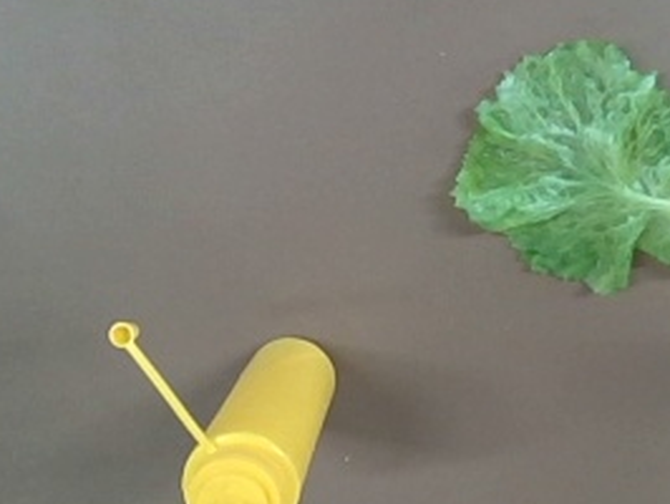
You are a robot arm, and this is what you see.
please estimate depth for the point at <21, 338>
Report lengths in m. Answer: The point at <21, 338> sits about 0.547 m away.
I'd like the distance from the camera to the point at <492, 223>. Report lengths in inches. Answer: Somewhere near 18.9 in.
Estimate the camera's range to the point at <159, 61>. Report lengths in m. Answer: Roughly 0.507 m.
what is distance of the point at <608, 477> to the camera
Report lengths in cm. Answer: 52.3 cm.
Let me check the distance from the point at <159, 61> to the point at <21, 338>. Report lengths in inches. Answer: roughly 6.7 in
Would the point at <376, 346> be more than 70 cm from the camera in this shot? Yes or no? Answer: no
